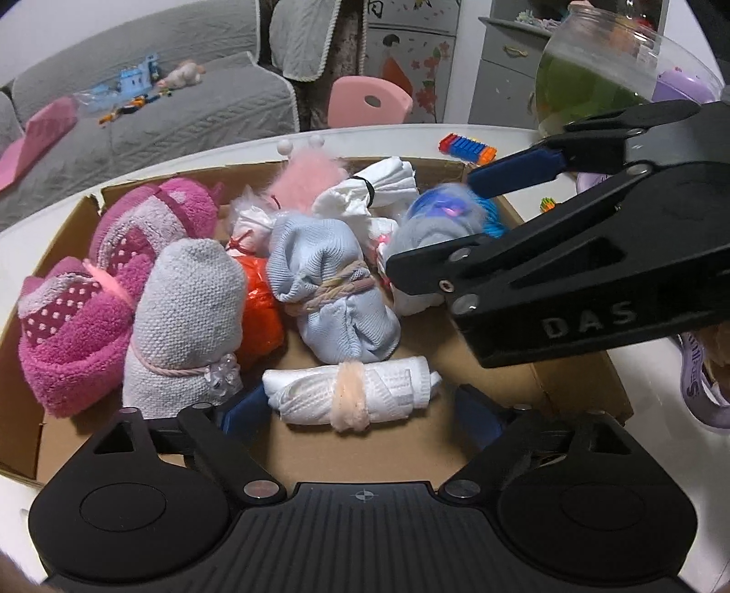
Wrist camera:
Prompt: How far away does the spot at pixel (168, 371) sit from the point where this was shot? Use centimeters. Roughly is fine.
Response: 11 centimeters

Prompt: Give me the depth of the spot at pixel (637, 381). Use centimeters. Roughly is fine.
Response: 18 centimeters

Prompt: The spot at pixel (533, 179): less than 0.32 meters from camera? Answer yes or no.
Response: yes

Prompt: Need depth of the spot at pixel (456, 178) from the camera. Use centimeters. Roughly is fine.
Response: 25 centimeters

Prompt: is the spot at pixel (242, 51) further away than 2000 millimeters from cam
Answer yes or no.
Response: no

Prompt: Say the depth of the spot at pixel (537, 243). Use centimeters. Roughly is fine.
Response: 8 centimeters

